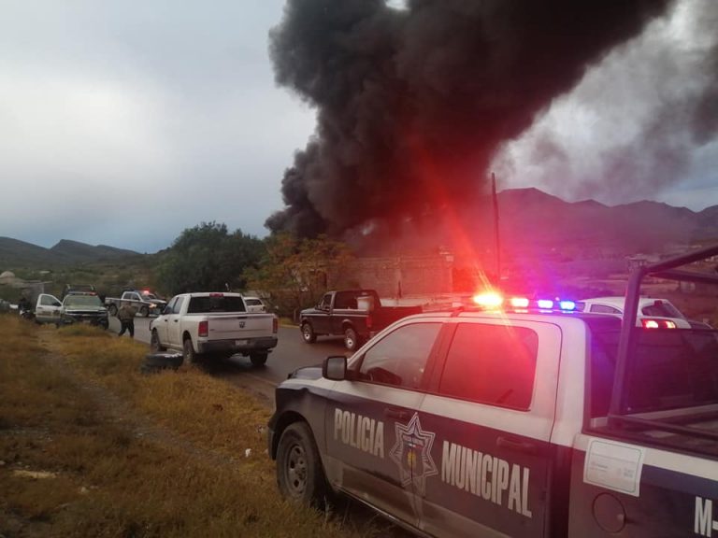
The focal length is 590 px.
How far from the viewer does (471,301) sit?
432 centimetres

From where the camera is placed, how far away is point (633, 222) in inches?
499

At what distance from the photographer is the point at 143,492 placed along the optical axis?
402cm

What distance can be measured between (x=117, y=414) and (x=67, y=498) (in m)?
3.49

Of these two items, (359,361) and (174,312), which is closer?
(359,361)

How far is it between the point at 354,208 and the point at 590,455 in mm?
34722

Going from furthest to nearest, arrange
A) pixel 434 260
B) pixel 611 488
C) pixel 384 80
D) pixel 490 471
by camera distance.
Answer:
pixel 384 80 > pixel 434 260 > pixel 490 471 > pixel 611 488

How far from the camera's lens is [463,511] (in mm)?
2820

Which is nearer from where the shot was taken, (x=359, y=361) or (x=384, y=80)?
(x=359, y=361)

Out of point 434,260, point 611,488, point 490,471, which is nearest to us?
point 611,488

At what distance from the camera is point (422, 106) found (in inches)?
1291

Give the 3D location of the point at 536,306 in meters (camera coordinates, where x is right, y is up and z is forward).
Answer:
(1.00, -0.21, 3.30)

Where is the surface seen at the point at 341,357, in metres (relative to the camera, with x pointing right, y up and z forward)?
(-0.12, -0.62, 4.09)

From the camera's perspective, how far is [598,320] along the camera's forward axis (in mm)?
2787

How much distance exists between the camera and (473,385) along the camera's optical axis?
3.04 m

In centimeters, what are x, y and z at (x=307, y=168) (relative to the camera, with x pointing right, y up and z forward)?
(-372, 721, 4203)

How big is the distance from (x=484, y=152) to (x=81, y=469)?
109 feet

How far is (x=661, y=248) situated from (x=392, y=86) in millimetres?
28070

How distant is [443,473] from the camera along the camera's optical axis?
296 cm

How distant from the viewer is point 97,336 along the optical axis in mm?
16438

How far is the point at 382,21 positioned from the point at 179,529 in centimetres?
3632

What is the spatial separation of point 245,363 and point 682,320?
8.50 meters

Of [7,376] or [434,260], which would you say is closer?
[7,376]
